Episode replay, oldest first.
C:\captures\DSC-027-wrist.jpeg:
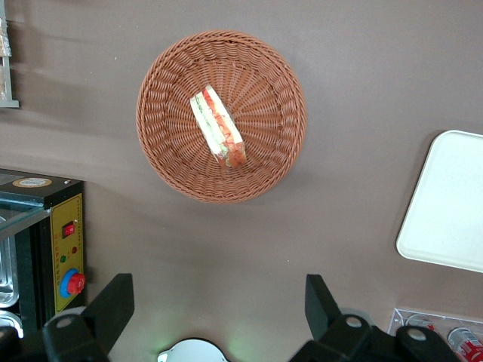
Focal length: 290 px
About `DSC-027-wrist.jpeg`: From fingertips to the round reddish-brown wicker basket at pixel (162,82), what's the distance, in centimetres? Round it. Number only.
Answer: 44
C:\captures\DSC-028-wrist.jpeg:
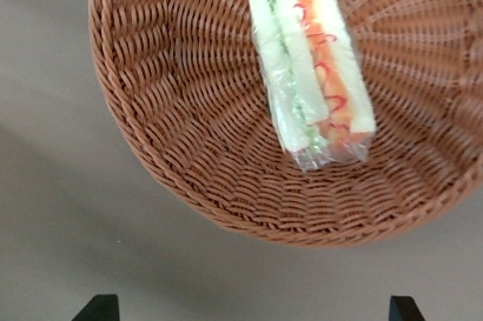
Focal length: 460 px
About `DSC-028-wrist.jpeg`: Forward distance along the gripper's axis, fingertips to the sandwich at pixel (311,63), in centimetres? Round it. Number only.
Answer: 10
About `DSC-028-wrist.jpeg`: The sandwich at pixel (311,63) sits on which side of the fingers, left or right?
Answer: right
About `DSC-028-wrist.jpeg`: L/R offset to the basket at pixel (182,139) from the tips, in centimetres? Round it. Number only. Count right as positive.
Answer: -7
